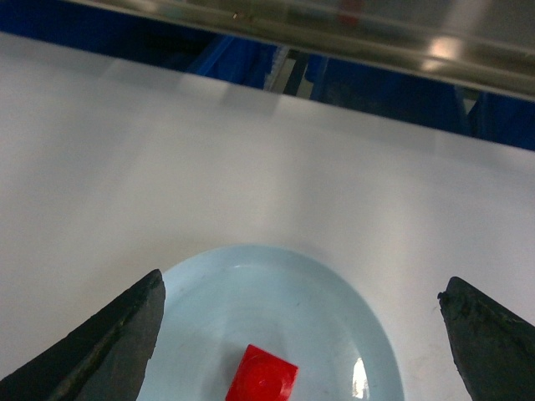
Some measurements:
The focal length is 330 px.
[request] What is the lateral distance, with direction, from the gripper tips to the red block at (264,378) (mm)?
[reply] Left 14 millimetres
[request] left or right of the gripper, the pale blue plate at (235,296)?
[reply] Left
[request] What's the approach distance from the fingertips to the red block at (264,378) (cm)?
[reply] 2.4 centimetres
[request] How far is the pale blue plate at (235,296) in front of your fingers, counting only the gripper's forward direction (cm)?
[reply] 9.7 centimetres
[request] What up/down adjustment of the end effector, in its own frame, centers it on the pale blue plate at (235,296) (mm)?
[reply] Down 105 millimetres
